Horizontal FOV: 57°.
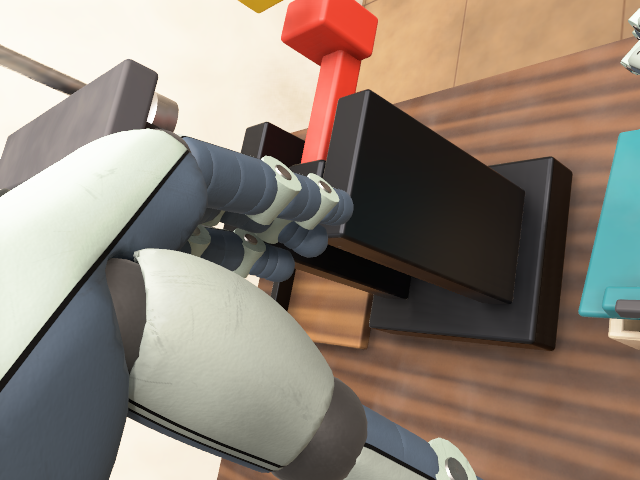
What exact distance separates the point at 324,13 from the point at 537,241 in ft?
0.809

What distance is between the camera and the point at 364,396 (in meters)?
0.622

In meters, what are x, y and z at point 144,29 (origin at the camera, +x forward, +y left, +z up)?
(1.710, 0.512, 0.614)

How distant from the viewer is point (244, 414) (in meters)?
0.083

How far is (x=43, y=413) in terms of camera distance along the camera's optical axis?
61mm

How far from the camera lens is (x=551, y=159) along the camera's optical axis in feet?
1.615

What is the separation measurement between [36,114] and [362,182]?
1.395 metres

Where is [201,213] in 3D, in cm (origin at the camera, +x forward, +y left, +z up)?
(10.7, 2.2, 0.5)

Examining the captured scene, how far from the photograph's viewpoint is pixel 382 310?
58.3 cm

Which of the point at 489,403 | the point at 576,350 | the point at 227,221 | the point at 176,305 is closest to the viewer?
the point at 176,305

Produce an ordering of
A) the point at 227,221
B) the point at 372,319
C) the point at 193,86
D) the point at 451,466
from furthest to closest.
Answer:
the point at 193,86 → the point at 372,319 → the point at 227,221 → the point at 451,466

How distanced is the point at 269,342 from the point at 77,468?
3.0 cm

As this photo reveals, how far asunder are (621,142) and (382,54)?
1.831 m

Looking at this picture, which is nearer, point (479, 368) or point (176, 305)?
point (176, 305)

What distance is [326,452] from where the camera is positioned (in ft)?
0.299

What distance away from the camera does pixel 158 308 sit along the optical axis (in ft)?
0.254

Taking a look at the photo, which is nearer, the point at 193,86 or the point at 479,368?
the point at 479,368

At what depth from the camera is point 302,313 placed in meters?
0.711

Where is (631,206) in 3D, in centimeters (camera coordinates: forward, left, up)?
(38.2, -20.3, 2.2)

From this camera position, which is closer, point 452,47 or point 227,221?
point 227,221

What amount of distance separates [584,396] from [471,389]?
10.2cm

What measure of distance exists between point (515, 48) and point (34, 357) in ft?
5.998

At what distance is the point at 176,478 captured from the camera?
172.2 cm
